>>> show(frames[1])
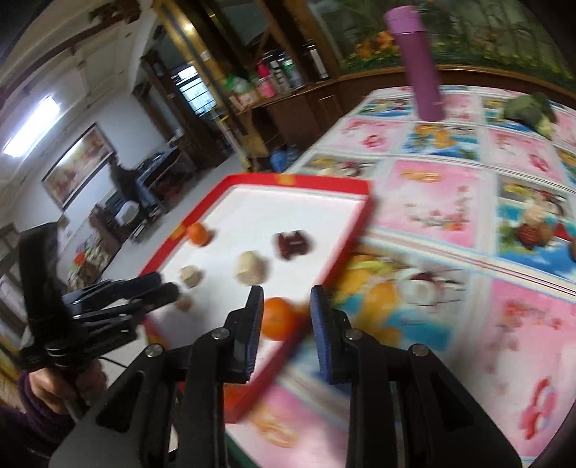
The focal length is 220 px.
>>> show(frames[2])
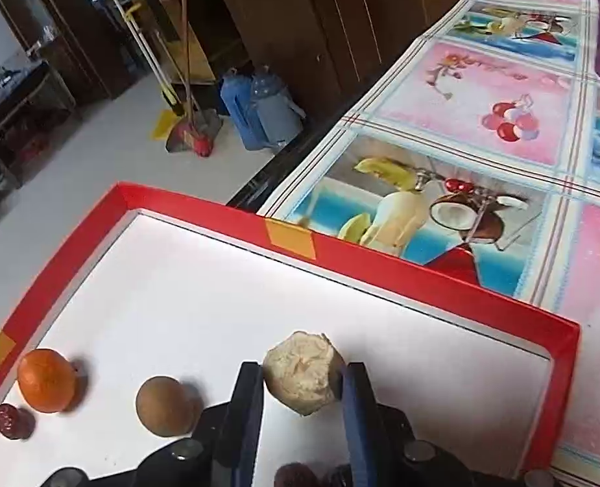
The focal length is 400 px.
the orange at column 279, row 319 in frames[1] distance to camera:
15 centimetres.
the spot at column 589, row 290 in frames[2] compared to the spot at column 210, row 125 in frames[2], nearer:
The spot at column 589, row 290 in frames[2].
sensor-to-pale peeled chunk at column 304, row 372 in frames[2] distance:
12 centimetres.
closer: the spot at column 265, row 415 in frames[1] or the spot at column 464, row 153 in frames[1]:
The spot at column 265, row 415 in frames[1].
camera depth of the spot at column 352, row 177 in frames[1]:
28 centimetres.
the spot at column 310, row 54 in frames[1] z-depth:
114 centimetres.
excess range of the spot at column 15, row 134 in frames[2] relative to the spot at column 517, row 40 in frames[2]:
276 centimetres.
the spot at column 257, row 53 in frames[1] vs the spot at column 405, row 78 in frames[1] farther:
The spot at column 257, row 53 in frames[1].
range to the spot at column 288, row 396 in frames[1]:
13 centimetres.
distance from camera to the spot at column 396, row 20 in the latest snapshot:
118 centimetres.
